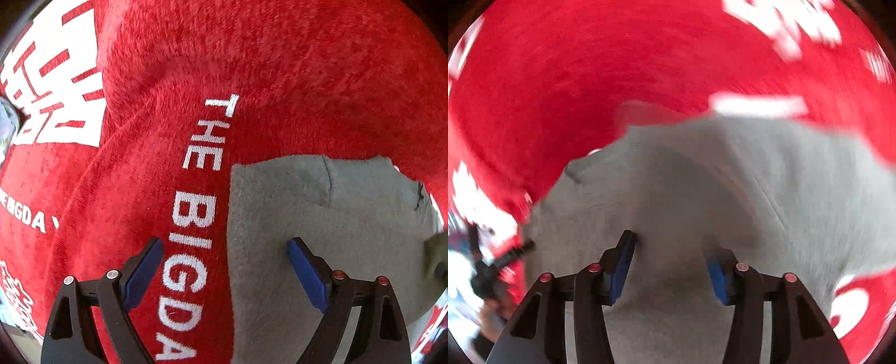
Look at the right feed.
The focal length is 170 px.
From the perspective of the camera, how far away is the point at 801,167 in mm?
125

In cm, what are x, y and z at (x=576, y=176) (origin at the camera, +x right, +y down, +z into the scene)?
(-11.1, -1.6, 19.1)

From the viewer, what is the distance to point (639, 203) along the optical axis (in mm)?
157

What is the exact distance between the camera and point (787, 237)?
0.113 meters

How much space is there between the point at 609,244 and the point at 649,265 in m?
0.044

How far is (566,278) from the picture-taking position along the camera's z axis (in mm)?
71

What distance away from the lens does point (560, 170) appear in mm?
245

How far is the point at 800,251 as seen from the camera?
105 millimetres

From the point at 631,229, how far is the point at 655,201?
34 mm

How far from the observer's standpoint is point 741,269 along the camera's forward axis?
75mm

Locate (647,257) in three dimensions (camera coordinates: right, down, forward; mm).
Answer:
(-17, 58, 138)

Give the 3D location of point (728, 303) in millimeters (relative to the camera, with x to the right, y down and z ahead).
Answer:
(28, 53, 64)

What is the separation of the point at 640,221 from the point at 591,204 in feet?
0.206

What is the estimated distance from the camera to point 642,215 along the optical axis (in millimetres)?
153

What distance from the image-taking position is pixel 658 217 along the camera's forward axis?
148mm

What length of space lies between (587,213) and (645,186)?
71 millimetres
